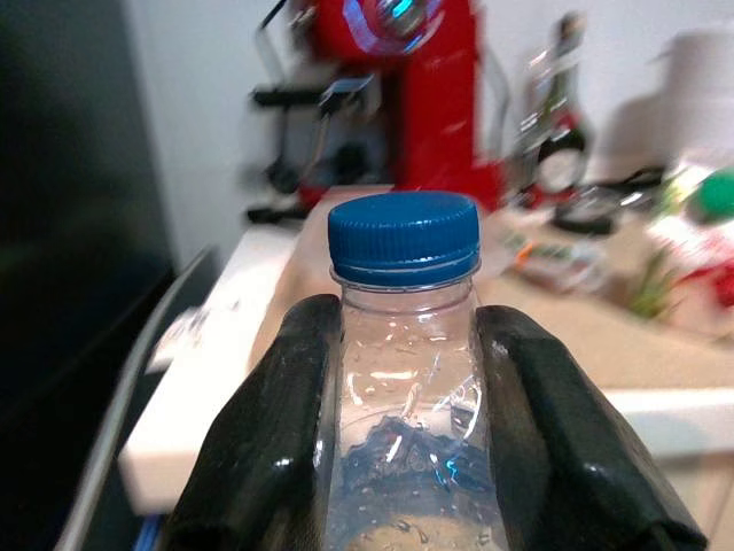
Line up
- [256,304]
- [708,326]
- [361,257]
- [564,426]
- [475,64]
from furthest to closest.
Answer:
[475,64] → [256,304] → [708,326] → [361,257] → [564,426]

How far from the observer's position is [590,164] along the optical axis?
2.321 feet

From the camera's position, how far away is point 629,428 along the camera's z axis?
62 mm

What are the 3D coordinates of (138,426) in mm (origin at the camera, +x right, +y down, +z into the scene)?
(-123, 79, 251)

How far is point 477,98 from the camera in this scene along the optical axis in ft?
1.797

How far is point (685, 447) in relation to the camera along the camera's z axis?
0.795 ft

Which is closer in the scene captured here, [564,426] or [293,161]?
[564,426]

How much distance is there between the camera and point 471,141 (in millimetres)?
562

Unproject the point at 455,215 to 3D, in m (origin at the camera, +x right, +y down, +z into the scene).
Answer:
(0.016, -0.012, 0.085)

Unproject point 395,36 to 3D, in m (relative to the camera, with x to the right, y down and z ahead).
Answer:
(0.030, -0.260, 0.496)

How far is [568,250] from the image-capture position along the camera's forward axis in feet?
1.251

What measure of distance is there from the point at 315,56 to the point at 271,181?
0.162 m

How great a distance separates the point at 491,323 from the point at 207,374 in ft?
0.757

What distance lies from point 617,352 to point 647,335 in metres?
0.031

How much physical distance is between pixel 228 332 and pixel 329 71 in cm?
37.0

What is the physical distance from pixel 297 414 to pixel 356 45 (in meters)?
0.515

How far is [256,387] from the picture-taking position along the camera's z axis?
6.7cm

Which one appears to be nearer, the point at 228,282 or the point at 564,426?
the point at 564,426

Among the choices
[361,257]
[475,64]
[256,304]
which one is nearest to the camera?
[361,257]

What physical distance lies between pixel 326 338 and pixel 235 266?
0.407m

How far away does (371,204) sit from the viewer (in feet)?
0.319

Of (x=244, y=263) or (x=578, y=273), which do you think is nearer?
(x=578, y=273)

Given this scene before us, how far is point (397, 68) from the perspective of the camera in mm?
529
